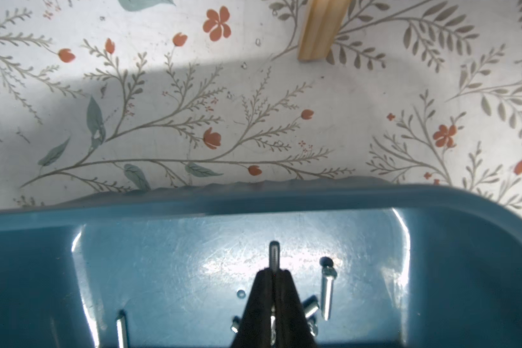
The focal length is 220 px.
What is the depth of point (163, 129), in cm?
13.7
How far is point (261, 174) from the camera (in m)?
0.14
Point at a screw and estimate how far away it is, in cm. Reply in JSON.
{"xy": [329, 273], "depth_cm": 13.5}
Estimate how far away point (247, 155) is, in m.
0.14
